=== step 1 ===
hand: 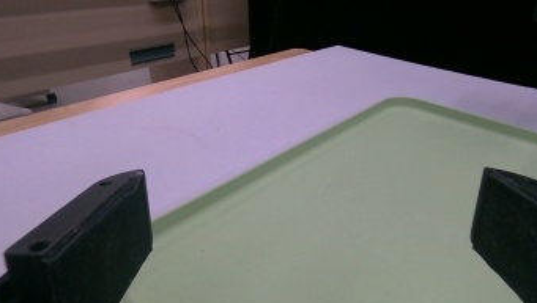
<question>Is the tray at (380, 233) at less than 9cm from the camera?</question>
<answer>no</answer>
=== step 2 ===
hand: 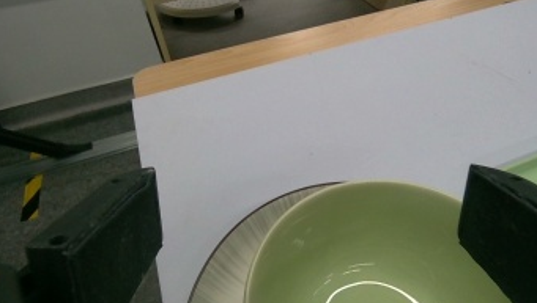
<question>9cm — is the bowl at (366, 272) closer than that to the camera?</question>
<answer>no</answer>
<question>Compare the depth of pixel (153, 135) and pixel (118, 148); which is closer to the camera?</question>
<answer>pixel (153, 135)</answer>
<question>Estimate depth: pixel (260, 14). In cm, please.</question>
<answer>176.5cm</answer>
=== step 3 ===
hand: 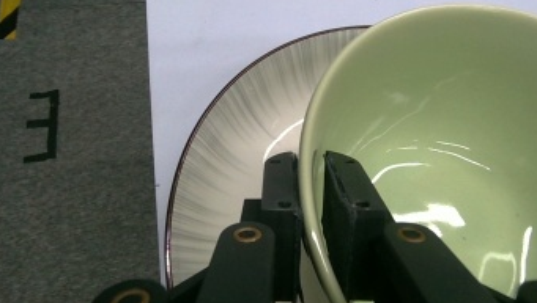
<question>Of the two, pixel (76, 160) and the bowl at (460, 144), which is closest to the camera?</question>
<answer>the bowl at (460, 144)</answer>
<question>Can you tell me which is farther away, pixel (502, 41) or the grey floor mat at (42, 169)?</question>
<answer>the grey floor mat at (42, 169)</answer>
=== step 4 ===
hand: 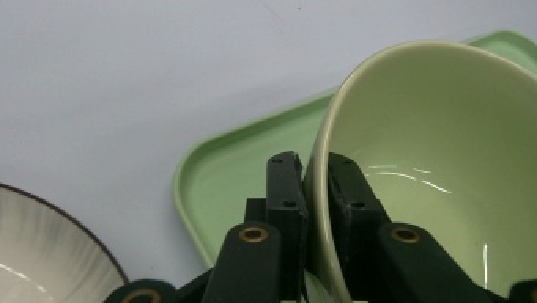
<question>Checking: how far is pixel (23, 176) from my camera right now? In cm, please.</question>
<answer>16.5cm</answer>
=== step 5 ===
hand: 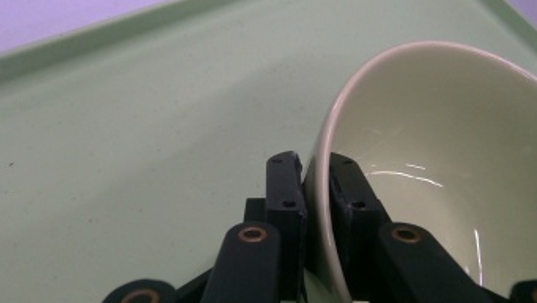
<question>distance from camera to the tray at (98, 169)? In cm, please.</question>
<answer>12.3cm</answer>
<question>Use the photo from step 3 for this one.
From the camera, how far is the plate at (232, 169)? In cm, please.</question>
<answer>13.3cm</answer>
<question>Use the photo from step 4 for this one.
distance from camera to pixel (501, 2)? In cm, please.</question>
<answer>39.3cm</answer>
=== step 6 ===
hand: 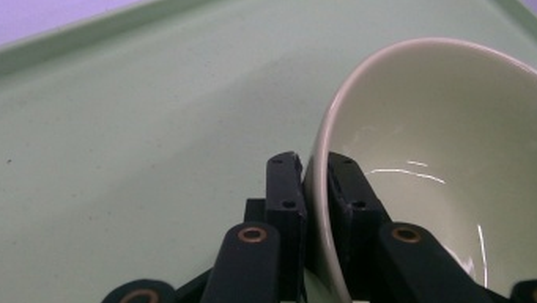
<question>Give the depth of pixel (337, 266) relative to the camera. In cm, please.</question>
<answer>7.0cm</answer>
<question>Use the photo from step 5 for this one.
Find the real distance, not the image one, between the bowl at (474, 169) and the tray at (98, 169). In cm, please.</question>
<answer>14.7cm</answer>
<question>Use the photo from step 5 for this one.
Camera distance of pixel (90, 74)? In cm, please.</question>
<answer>13.9cm</answer>
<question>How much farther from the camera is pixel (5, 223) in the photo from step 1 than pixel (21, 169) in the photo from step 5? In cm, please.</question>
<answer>11.1cm</answer>
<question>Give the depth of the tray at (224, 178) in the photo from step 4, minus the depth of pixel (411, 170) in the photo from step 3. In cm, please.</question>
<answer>5.2cm</answer>
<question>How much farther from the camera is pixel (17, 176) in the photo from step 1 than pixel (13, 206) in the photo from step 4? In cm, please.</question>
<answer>13.3cm</answer>
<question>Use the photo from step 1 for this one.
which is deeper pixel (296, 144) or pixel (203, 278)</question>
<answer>pixel (296, 144)</answer>
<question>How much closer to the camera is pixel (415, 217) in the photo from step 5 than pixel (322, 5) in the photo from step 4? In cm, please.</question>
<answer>16.0cm</answer>
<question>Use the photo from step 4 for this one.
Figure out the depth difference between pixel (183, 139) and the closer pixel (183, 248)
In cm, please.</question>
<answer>3.3cm</answer>
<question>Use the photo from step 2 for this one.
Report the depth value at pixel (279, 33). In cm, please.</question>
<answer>160.8cm</answer>
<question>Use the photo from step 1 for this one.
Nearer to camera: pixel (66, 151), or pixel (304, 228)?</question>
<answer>pixel (304, 228)</answer>
